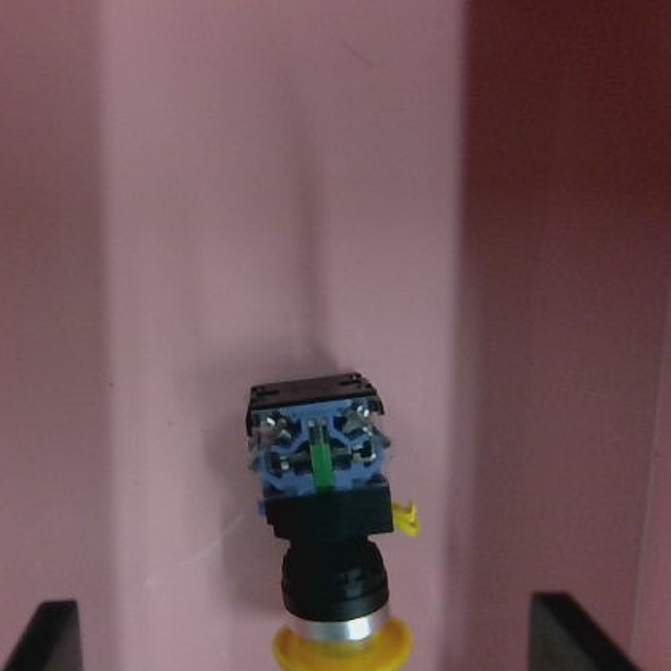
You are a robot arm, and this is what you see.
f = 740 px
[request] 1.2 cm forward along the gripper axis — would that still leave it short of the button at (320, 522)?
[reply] yes
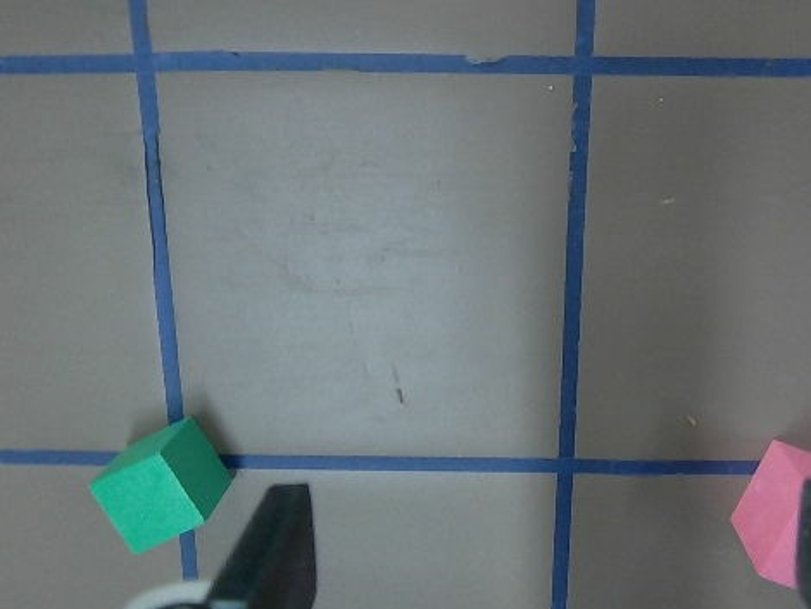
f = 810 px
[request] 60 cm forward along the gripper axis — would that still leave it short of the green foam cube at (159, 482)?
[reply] no
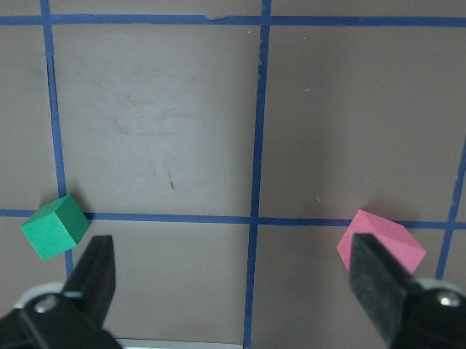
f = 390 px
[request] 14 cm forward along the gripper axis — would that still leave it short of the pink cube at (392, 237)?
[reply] yes
